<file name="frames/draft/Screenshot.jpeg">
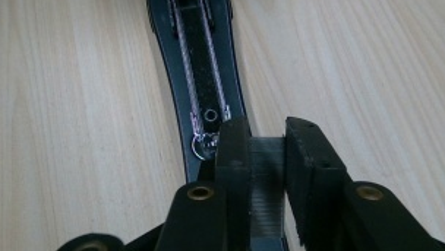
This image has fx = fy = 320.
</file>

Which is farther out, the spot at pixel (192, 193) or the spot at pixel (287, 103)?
the spot at pixel (287, 103)
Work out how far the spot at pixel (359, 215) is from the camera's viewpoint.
roughly 6.3 centimetres
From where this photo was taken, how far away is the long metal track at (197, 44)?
roughly 17.8 centimetres
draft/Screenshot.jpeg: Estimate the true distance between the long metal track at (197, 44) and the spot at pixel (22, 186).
roughly 13.0 centimetres
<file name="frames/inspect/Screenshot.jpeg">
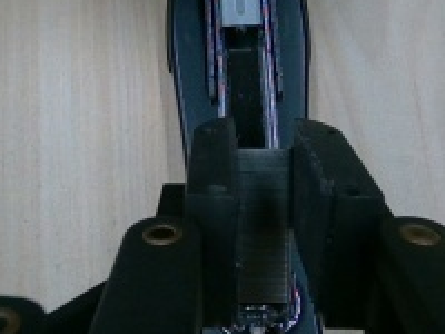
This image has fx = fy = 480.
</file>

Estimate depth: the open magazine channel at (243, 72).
roughly 14.8 centimetres
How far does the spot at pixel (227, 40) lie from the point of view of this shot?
roughly 14.8 centimetres
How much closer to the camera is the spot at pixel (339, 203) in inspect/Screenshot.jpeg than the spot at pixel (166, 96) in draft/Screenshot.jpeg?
12.4 centimetres
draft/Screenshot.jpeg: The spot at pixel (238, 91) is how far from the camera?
roughly 18.6 centimetres
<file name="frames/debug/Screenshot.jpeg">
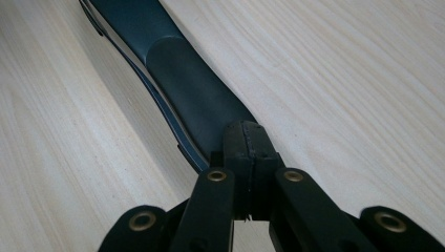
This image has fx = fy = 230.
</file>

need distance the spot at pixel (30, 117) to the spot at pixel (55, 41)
roughly 7.4 centimetres
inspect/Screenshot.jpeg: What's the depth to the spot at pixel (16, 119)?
roughly 18.2 centimetres
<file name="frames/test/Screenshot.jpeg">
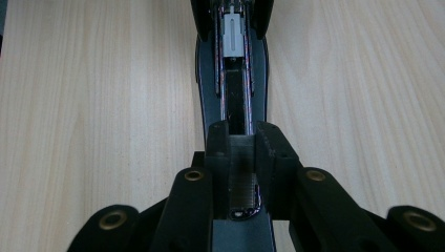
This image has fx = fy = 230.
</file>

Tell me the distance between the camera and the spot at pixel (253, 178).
roughly 10.7 centimetres
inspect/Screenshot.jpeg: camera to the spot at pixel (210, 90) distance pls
roughly 15.8 centimetres
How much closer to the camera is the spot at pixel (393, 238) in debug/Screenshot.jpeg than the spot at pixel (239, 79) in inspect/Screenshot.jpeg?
9.5 centimetres
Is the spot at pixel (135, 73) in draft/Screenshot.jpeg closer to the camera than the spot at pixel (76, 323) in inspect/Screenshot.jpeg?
no
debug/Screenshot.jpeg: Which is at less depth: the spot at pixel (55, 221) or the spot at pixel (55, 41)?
the spot at pixel (55, 221)
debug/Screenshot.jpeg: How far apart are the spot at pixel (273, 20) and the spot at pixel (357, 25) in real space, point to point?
roughly 8.2 centimetres
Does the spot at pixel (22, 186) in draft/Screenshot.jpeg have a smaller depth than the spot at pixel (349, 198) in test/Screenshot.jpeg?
no
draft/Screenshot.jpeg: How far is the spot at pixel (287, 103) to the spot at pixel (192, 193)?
roughly 13.5 centimetres
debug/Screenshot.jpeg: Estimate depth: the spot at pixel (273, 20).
roughly 22.0 centimetres
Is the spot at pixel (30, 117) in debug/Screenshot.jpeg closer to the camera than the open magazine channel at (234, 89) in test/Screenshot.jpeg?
no
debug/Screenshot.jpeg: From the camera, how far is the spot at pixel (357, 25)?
roughly 22.0 centimetres
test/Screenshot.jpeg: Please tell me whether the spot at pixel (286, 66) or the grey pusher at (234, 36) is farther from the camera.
the spot at pixel (286, 66)
